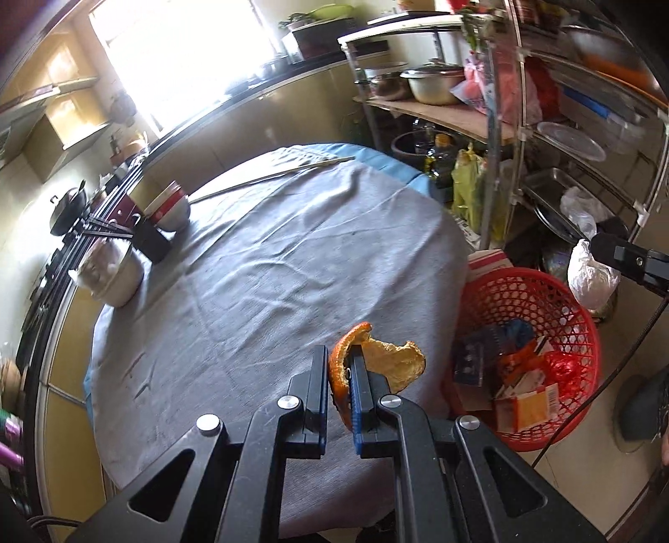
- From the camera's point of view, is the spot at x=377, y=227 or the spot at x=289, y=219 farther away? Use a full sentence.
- Looking at the spot at x=289, y=219 and the spot at x=377, y=227, the one further back is the spot at x=289, y=219.
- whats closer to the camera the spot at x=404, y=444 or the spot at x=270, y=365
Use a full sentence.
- In the comparison between the spot at x=404, y=444 and the spot at x=270, y=365, the closer to the camera is the spot at x=404, y=444.
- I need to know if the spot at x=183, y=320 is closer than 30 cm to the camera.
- No.
